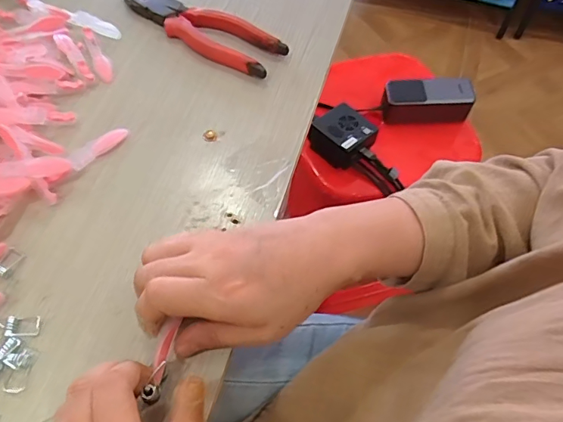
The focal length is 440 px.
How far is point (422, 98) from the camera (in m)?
0.659
